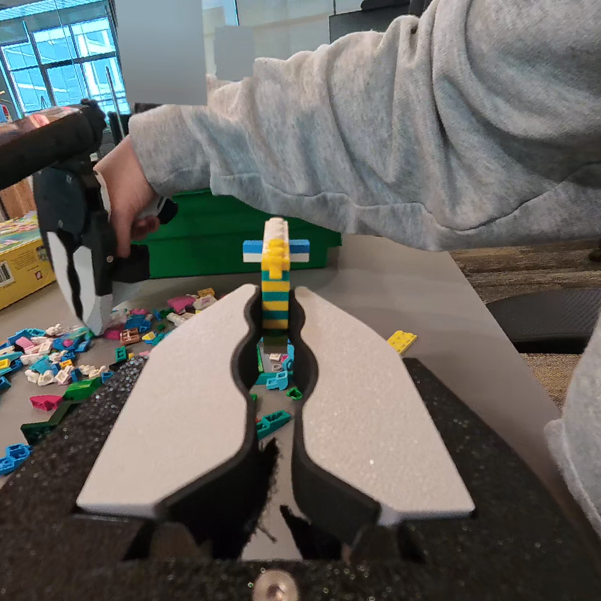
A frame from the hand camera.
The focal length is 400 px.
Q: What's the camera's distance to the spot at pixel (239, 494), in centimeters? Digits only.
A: 7.0
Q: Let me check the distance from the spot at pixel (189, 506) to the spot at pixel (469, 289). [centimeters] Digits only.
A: 36.8
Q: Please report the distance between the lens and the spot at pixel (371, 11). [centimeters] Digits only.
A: 496.2
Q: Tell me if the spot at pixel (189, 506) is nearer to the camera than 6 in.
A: Yes.
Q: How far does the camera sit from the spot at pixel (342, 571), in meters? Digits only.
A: 0.051
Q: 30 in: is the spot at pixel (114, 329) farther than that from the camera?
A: No.
